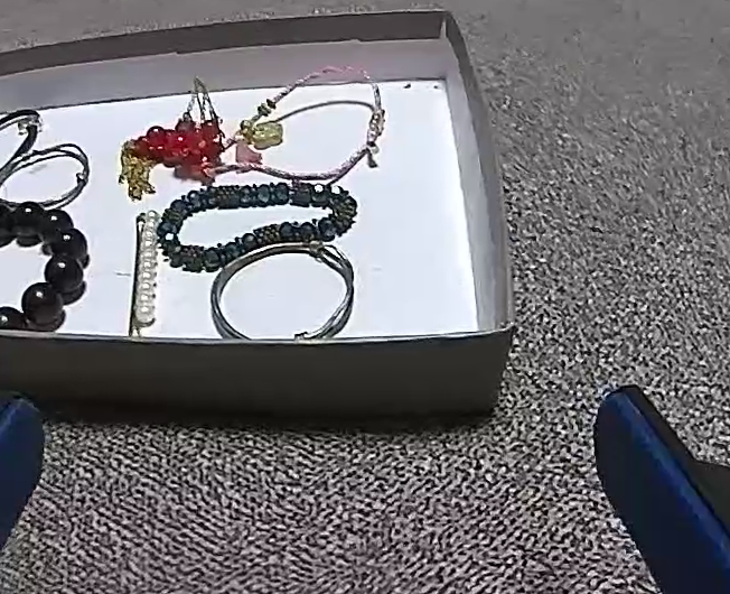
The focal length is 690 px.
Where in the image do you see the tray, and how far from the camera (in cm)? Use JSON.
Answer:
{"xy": [209, 372], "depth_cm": 17.2}

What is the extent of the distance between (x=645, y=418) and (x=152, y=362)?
119mm

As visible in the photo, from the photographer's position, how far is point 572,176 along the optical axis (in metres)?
0.262

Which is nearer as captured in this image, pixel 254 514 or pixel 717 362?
pixel 254 514

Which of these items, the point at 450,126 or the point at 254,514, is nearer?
the point at 254,514

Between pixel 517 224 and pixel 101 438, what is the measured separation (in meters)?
0.156

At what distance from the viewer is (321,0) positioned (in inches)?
15.98

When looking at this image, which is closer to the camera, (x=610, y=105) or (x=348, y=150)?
(x=348, y=150)

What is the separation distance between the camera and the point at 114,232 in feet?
0.822

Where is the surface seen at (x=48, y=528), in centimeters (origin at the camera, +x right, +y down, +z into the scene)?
(-8.1, 6.3, 16.1)

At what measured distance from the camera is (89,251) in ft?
0.796

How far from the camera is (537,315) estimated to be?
210 millimetres

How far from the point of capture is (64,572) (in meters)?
0.153

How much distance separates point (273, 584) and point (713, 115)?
27.8 centimetres

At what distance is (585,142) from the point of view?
28.0cm

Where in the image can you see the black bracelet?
(8, 243)

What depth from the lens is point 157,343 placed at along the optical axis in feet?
0.540

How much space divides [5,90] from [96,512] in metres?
0.252

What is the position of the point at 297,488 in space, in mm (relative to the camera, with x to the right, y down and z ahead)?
(-17, 49, 171)
